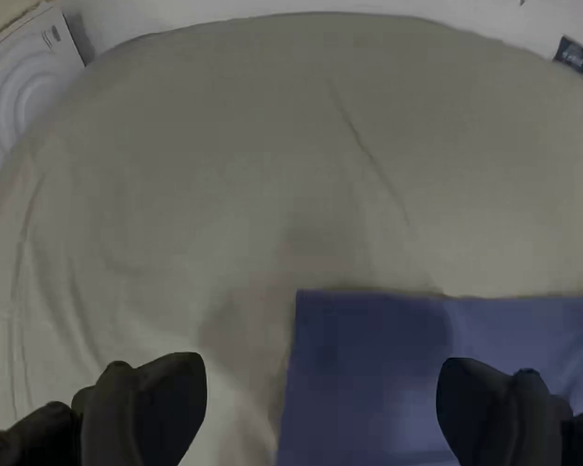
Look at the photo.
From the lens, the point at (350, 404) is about 4.7 in away.
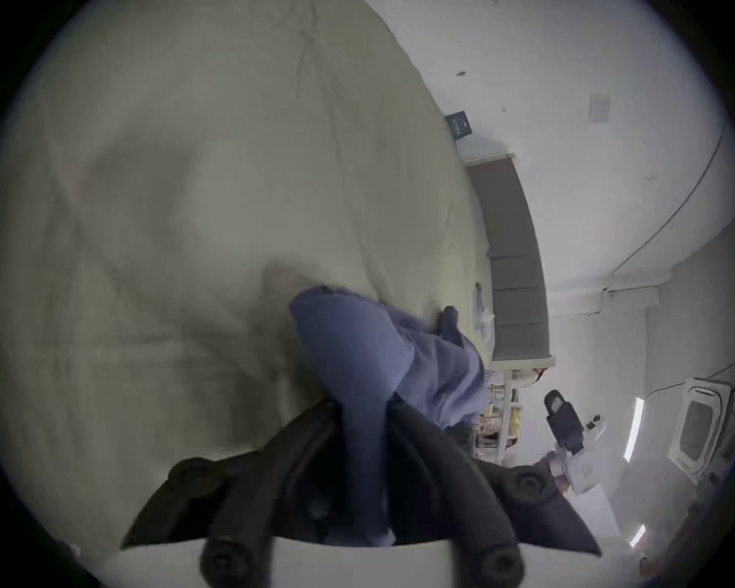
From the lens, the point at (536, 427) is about 107.2 in away.
